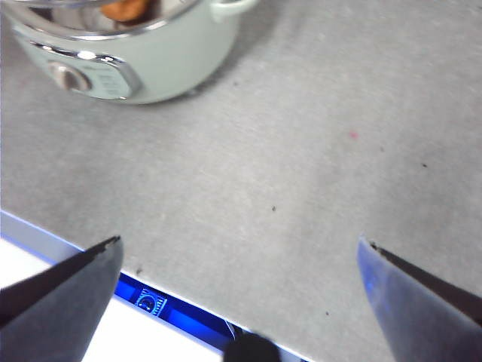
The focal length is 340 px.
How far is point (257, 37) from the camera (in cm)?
45.0
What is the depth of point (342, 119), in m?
0.421
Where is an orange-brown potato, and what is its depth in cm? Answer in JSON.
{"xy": [119, 11], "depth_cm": 34.8}
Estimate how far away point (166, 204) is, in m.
0.393
